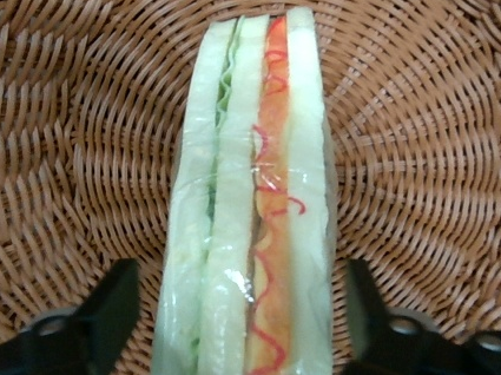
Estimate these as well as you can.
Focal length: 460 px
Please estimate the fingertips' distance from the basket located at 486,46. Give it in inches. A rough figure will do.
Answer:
6 inches.
